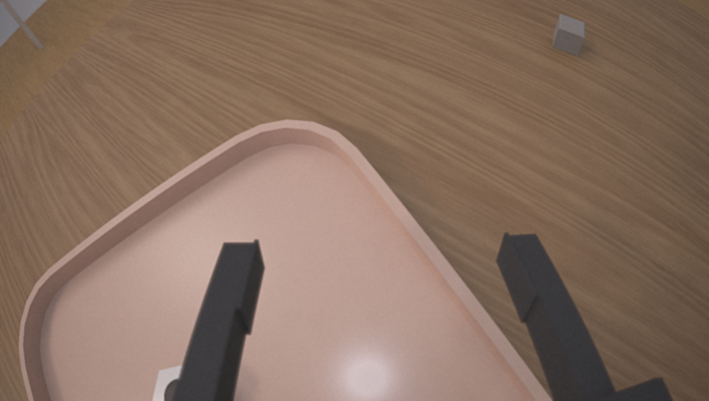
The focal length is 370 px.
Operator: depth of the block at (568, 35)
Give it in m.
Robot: 0.219 metres.
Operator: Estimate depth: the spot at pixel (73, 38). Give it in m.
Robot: 1.886 metres.
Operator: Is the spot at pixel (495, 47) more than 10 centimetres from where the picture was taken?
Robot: Yes.
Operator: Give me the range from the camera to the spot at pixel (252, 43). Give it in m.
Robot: 0.269 metres.
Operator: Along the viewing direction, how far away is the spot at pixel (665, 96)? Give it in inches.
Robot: 8.2 inches.
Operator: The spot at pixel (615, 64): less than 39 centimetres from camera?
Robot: Yes.
